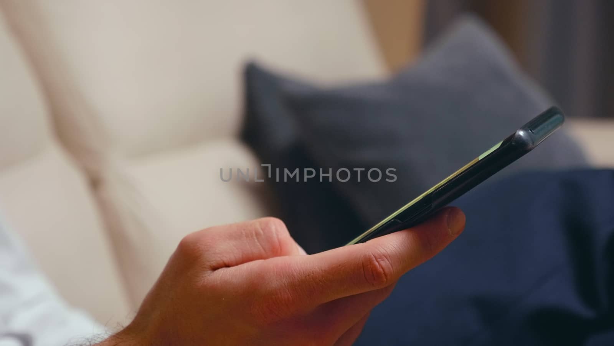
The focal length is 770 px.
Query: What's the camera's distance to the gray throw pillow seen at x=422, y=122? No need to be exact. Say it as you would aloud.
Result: thirty-nine inches
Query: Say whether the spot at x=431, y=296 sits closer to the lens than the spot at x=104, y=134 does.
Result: yes
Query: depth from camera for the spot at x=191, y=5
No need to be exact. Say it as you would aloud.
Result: thirty-nine inches
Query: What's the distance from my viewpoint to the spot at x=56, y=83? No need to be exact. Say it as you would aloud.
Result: thirty-five inches
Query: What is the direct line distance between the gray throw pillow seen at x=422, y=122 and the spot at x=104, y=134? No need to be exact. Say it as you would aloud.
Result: fifteen inches
